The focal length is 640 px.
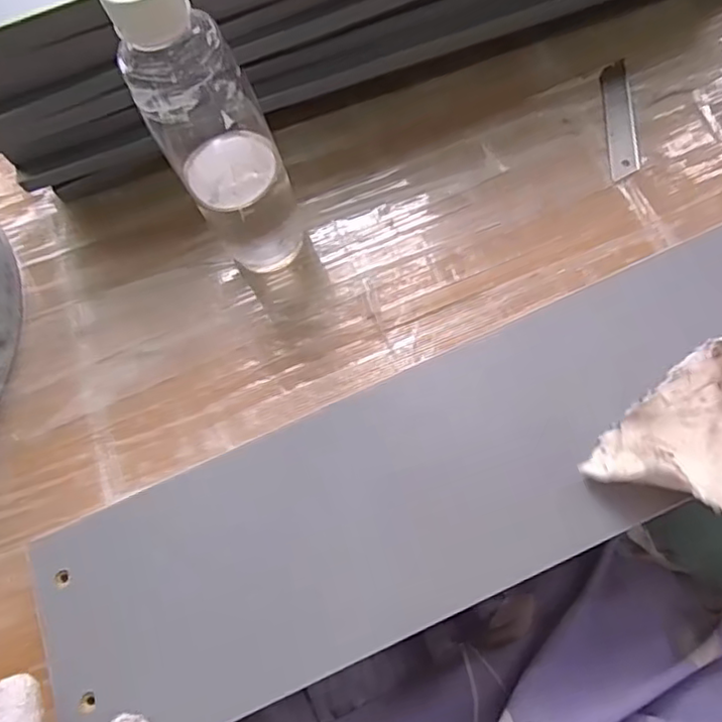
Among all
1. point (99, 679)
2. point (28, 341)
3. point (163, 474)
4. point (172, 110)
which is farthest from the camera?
point (28, 341)

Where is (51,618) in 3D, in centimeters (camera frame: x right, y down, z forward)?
(-16.3, 13.6, 34.7)

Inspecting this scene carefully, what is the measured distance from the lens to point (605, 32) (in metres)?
0.46

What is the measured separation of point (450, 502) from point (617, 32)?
361mm

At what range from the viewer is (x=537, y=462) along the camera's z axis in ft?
1.31

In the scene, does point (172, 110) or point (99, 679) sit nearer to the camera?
point (172, 110)

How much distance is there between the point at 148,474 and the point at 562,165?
0.33m

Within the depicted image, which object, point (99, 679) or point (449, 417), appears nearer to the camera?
point (99, 679)

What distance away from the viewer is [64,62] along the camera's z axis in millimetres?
414

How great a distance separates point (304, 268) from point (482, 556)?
0.21 meters

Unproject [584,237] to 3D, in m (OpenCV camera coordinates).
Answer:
(0.144, -0.079, 0.403)

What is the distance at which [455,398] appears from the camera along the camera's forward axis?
0.40 m

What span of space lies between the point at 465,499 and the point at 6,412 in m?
0.29

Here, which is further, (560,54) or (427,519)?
(560,54)

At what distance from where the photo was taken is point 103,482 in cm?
38.5

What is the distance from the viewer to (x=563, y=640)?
377 mm

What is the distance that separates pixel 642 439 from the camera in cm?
33.2

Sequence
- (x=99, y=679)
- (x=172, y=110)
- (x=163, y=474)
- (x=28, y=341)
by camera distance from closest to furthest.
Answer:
(x=172, y=110) < (x=99, y=679) < (x=163, y=474) < (x=28, y=341)

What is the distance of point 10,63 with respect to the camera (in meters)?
0.40

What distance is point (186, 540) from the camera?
0.37m

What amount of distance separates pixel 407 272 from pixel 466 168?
8.8 cm

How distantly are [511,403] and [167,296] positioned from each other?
0.24m

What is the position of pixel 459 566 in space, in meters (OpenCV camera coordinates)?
(0.060, 0.124, 0.388)
